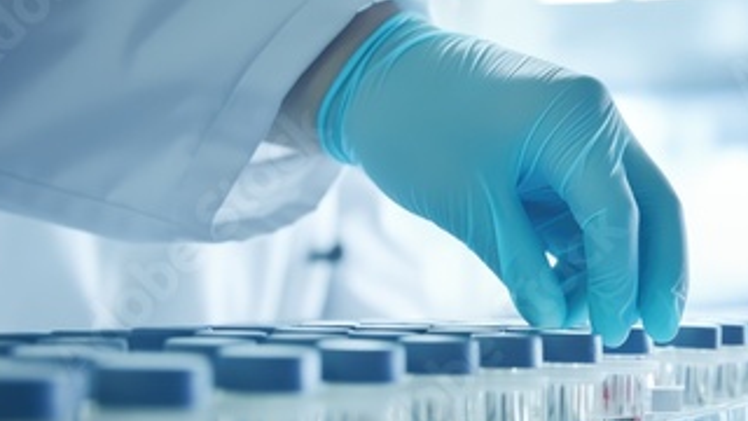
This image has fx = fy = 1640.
<question>Q: distance between the blue latex glove near (515,174) and the blue vial cap near (153,382), in millimetres? Reply in plain English.</question>
<answer>The straight-line distance between the blue latex glove near (515,174) and the blue vial cap near (153,382) is 263 mm.</answer>
<question>Tell me which of the blue latex glove and the blue vial cap near (153,382) sits nearer to the lens. Reply in plain English.</question>
<answer>The nearer to the camera, of the blue latex glove and the blue vial cap near (153,382), is the blue vial cap.</answer>
<question>For this image, determine the depth of the surface at (452,181). [millimetres] Reply in plain English.</question>
<answer>The distance from the camera to the surface at (452,181) is 636 mm.</answer>
<question>Give an estimate of the distance between the surface at (162,204) and the surface at (15,295). [millimetres] Reply in plain English.</question>
<answer>A straight line from the surface at (162,204) to the surface at (15,295) would be 167 mm long.</answer>
<question>checking depth order, the surface at (162,204) or the surface at (361,375) nearer the camera? Reply in plain English.</question>
<answer>From the camera's viewpoint, the closer of the surface at (162,204) and the surface at (361,375) is the surface at (361,375).</answer>
<question>Range to the surface at (15,295), in millimetres? Reply in plain English.</question>
<answer>The surface at (15,295) is at a depth of 757 mm.</answer>
<question>Tell me the distance between the surface at (452,181) and the surface at (361,375). [millimetres] Reply in plain English.</question>
<answer>The real-world distance between the surface at (452,181) and the surface at (361,375) is approximately 217 mm.</answer>
